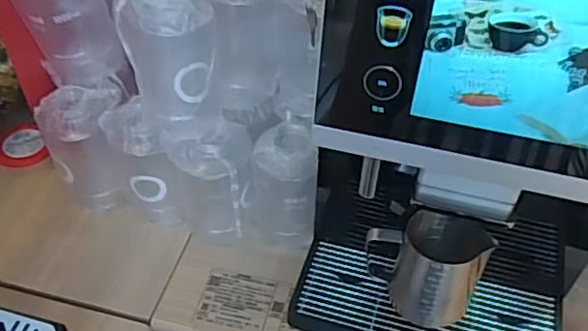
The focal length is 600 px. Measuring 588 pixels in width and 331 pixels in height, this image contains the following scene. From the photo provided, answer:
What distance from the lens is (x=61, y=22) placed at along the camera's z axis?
80.1cm

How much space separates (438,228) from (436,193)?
4.93 inches

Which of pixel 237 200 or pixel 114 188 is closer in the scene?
pixel 237 200

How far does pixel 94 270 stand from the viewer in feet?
2.69

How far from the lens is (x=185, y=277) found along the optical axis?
794 millimetres

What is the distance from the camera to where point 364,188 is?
0.58 m

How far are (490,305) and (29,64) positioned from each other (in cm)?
68.9

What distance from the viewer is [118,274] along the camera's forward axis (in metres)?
0.81

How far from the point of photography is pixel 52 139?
80.5 centimetres

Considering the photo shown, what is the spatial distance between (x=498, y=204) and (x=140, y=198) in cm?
50.2

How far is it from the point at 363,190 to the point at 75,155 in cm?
45.5

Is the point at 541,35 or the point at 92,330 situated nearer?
the point at 541,35

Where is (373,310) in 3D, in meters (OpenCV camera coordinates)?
(0.092, 0.169, 0.677)

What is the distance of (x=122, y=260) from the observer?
2.718ft

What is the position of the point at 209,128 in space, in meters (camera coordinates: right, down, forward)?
(-0.107, -0.044, 0.762)

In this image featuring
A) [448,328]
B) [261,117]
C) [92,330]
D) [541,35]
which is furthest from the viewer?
[261,117]

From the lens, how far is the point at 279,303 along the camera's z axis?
76.6 cm

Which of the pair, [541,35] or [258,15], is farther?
[258,15]

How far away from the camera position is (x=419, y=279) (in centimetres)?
63.0

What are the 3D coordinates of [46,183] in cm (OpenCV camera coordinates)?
(-39.3, 3.1, 93.8)

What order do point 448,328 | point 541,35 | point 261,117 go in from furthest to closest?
1. point 261,117
2. point 448,328
3. point 541,35

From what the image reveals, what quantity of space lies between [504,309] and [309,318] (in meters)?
0.22

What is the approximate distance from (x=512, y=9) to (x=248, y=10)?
42.8 centimetres
